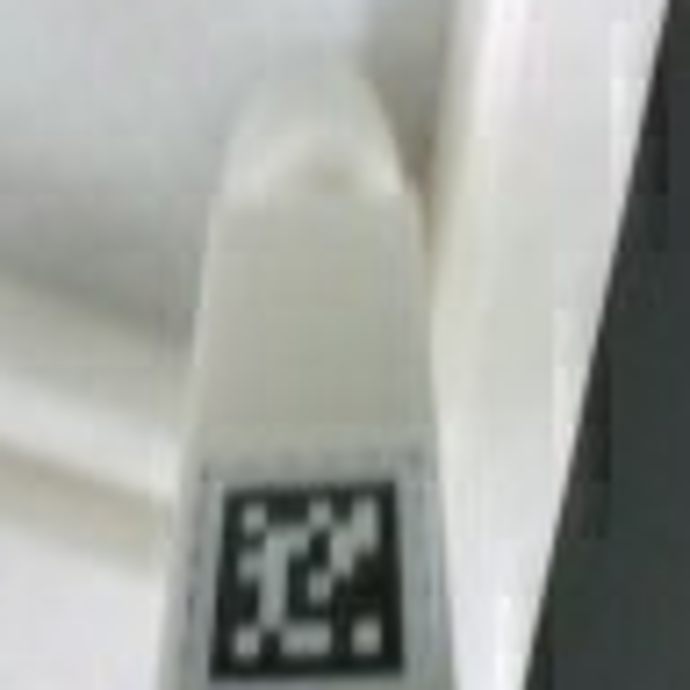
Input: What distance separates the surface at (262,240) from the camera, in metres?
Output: Somewhere near 0.154 metres.
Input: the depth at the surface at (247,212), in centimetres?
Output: Roughly 15.8 centimetres.
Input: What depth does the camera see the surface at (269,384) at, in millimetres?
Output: About 136 millimetres from the camera.
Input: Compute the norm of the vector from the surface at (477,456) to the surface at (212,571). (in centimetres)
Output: Best guess: 8.0 centimetres.
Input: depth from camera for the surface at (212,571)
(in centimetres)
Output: Maybe 11.8 centimetres.
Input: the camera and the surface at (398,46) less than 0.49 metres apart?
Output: Yes.
